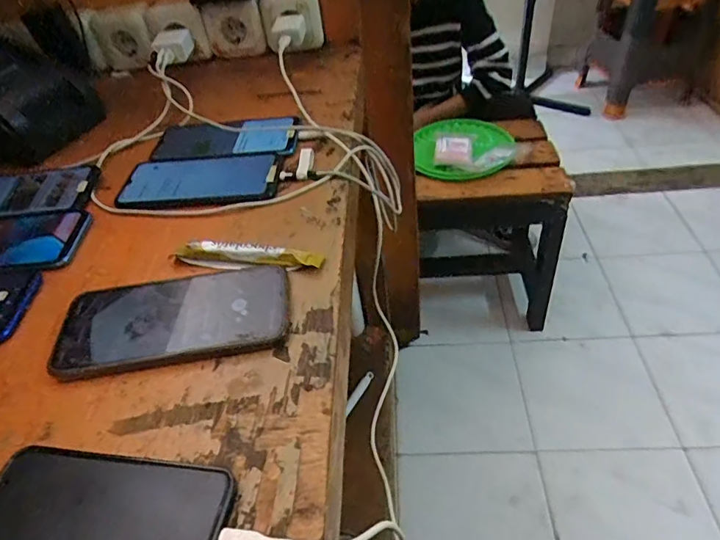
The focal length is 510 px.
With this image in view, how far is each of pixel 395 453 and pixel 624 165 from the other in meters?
1.977

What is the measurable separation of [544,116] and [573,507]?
6.231 ft

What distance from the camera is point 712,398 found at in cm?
124.3

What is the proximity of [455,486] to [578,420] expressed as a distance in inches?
13.27

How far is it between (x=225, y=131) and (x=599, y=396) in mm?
1072

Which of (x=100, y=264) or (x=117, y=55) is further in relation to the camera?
(x=117, y=55)

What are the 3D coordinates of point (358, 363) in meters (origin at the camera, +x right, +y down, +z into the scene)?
(-0.004, 0.199, 1.076)

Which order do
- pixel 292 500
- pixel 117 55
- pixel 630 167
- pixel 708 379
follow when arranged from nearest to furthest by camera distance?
pixel 292 500
pixel 117 55
pixel 708 379
pixel 630 167

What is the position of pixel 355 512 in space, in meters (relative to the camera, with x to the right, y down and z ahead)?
(-0.007, 0.431, 0.901)

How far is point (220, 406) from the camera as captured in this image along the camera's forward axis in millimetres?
333

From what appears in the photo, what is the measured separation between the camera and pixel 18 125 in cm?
56.6

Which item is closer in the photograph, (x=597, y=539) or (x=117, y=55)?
(x=117, y=55)

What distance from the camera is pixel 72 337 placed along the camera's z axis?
37.7 centimetres

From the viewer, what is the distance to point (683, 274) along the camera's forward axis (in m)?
1.652

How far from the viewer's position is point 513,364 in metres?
1.283

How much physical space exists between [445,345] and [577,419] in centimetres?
34.8

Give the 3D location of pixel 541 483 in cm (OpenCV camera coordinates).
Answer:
(38.3, 45.2, 106.9)

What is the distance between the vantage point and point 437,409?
1176 millimetres

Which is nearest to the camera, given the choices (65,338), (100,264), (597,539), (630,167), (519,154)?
(65,338)

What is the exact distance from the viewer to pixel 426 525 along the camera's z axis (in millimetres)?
1016

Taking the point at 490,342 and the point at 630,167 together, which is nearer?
the point at 490,342

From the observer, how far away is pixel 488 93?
54.35 inches

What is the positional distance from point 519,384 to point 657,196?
1.242 m
